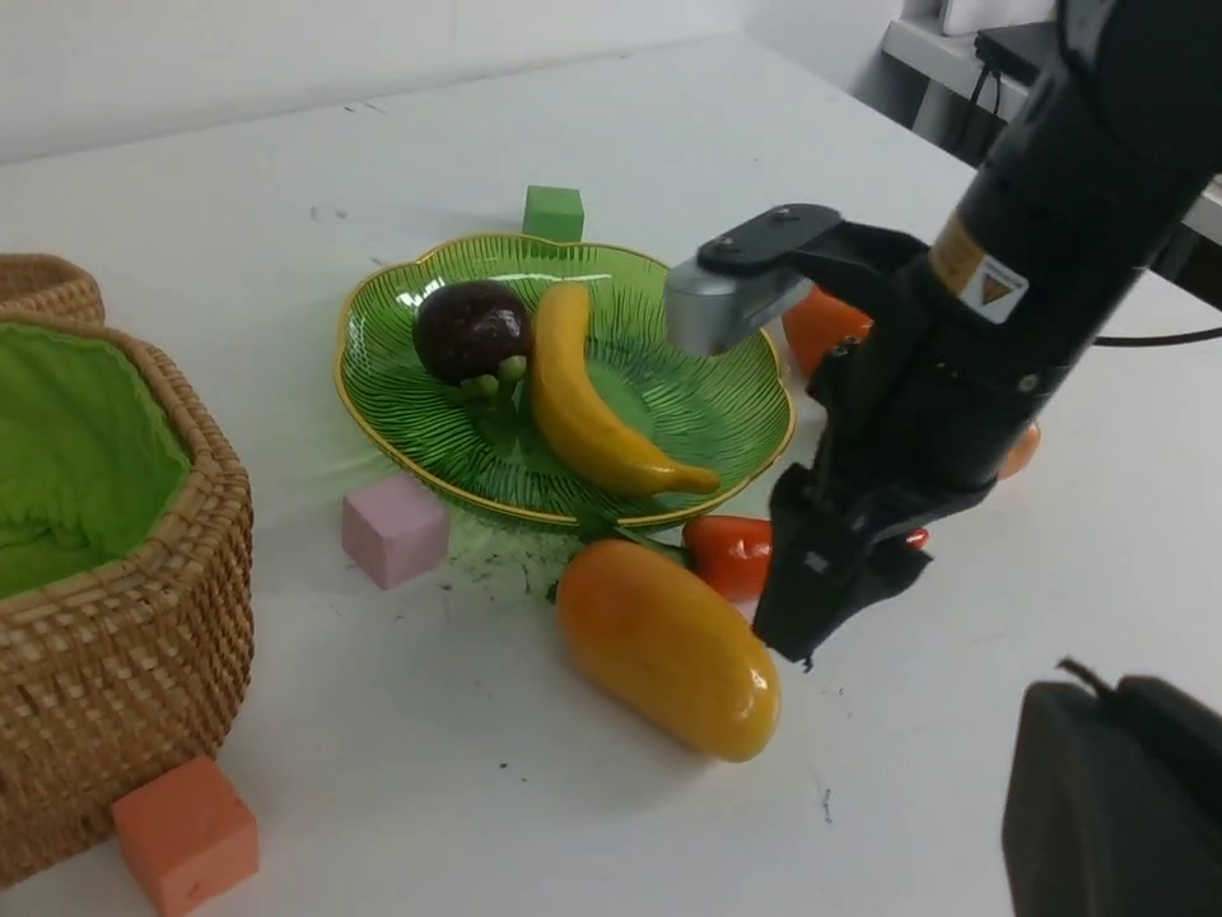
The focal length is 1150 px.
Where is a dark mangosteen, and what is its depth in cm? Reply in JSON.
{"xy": [470, 330], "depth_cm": 58.7}
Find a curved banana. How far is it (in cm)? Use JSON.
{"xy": [578, 395], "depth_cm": 57.7}
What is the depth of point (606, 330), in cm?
67.7
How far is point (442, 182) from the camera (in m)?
0.799
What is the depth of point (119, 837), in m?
0.396
